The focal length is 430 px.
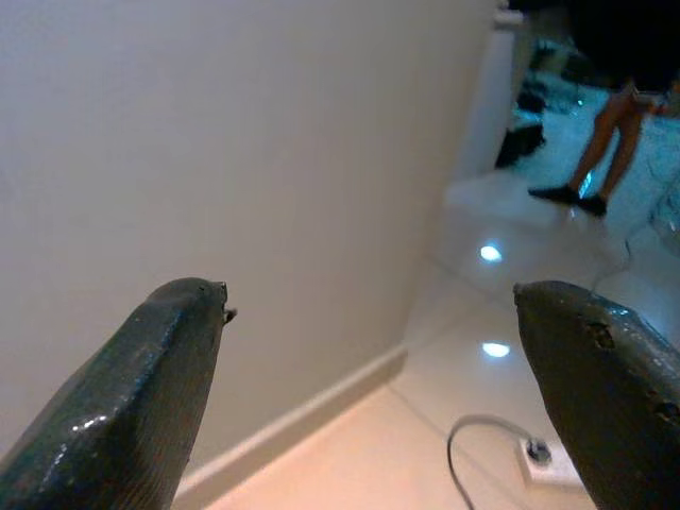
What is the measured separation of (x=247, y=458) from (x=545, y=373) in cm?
79.7

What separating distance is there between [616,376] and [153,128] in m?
0.403

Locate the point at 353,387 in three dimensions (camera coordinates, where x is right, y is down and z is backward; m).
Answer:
(0.029, 0.293, -0.919)

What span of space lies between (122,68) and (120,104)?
29mm

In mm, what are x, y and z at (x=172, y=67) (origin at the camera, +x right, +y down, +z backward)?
(-145, -159, -372)

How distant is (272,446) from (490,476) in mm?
432

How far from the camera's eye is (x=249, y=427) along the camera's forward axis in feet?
2.489

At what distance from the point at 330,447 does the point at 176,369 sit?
865 mm

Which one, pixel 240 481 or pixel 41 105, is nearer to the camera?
pixel 41 105

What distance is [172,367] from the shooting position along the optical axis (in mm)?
69

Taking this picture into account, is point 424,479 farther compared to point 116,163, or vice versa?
point 424,479

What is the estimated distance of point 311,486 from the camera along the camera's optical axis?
792 millimetres

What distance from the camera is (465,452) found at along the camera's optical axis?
87.7 cm

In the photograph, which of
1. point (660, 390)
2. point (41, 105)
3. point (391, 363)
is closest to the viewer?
point (660, 390)

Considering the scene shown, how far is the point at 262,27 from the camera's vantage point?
40.8cm

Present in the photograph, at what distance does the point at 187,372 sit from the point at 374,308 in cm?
77.9

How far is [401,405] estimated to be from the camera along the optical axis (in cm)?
94.2

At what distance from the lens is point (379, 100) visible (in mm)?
558

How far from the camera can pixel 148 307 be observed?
76 mm

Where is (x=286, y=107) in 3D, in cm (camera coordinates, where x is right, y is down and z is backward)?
(-5.8, -15.5, -47.0)

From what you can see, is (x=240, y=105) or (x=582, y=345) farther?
(x=240, y=105)

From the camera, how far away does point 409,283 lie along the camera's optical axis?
2.915 feet

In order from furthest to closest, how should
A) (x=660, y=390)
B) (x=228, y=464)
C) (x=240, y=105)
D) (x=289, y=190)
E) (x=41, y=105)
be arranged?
(x=228, y=464) > (x=289, y=190) > (x=240, y=105) > (x=41, y=105) > (x=660, y=390)
